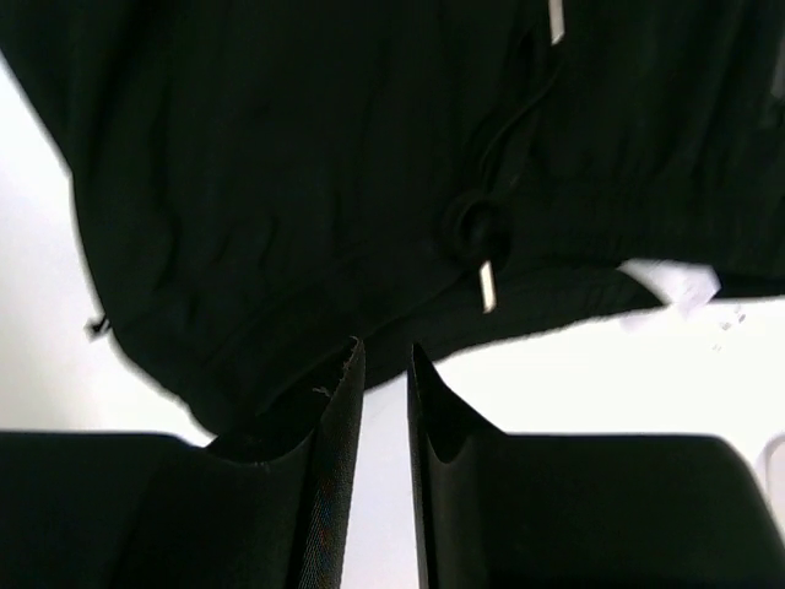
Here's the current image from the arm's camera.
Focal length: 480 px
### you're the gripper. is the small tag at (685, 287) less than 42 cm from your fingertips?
yes

